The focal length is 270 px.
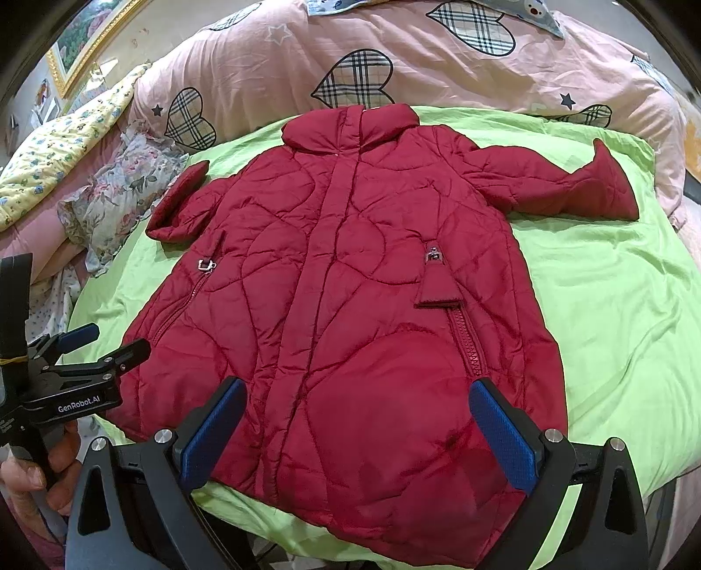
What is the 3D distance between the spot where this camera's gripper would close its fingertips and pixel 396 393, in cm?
6.2

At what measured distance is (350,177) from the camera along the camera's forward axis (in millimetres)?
358

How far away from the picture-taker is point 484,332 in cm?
19.4

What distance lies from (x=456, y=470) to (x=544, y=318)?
0.558ft

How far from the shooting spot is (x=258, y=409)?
21.7cm

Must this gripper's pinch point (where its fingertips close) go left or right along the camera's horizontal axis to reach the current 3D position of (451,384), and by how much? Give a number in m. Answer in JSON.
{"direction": "right", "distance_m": 0.066}

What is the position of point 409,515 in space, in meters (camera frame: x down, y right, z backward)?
(0.136, 0.035, -0.130)

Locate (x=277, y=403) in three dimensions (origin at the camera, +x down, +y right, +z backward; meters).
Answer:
(0.087, -0.065, -0.213)

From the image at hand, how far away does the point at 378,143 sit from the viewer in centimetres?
40.3

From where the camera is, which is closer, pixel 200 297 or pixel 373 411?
pixel 373 411

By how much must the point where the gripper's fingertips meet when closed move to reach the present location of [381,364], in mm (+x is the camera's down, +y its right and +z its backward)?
(11, 19, -70)

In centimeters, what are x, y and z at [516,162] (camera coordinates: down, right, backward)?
(-18.3, 21.3, -27.6)

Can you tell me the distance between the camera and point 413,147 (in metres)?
0.359

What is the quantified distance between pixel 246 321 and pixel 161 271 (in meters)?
0.275

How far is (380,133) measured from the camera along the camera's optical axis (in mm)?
398

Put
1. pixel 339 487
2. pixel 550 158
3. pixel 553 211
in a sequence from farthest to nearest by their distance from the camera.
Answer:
pixel 550 158
pixel 553 211
pixel 339 487

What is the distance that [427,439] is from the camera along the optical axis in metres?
0.151

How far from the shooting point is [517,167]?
10.79 inches

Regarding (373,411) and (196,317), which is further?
(196,317)

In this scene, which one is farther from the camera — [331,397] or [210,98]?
[210,98]

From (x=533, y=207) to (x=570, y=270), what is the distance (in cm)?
9.2

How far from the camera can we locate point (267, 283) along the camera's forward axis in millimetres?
289

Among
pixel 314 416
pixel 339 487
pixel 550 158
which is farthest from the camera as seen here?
pixel 550 158

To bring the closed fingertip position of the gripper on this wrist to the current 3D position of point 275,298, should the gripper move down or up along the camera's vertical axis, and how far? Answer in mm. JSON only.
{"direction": "up", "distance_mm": 39}

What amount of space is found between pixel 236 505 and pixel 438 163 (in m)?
0.477

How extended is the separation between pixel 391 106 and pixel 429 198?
0.824 feet

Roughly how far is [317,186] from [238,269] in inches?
6.51
